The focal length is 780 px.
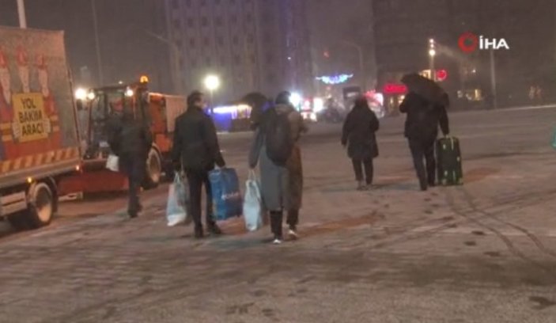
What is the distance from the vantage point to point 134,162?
37.9 ft

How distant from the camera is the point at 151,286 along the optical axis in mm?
7059

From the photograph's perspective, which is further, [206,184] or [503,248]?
[206,184]

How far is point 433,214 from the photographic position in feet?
33.0

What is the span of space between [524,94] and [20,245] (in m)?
71.7

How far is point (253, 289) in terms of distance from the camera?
668 cm

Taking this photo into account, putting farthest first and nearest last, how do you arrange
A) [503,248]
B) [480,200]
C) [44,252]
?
[480,200] > [44,252] > [503,248]

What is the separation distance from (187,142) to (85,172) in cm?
748

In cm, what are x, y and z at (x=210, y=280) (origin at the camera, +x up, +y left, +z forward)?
(-108, 61, 711)

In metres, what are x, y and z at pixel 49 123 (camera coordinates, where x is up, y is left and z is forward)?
(0.58, 3.51, 12.01)

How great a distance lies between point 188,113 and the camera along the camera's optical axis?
927cm

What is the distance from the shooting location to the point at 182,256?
8383 mm

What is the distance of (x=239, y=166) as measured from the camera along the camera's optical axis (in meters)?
20.8

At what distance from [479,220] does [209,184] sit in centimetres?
326

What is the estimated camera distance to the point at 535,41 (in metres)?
75.5

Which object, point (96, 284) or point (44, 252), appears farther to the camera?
point (44, 252)

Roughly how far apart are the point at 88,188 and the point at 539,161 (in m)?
9.30

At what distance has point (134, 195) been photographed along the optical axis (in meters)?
11.8

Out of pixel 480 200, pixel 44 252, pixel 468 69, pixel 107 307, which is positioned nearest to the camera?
pixel 107 307

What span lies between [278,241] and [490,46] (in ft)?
231

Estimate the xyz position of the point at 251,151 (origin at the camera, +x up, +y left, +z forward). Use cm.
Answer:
(11, 30, 867)

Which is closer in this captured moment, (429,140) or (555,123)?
(429,140)

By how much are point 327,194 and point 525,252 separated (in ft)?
18.6
